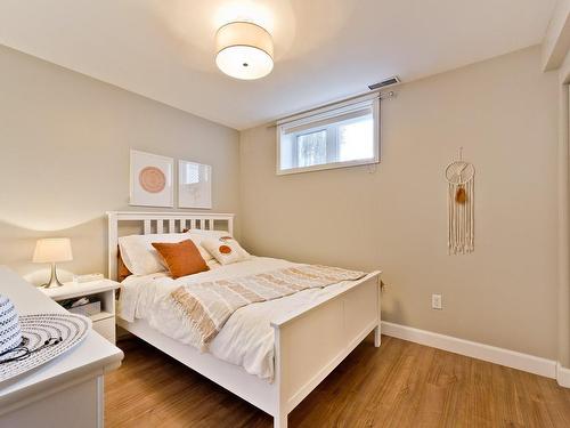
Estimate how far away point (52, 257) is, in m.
1.987
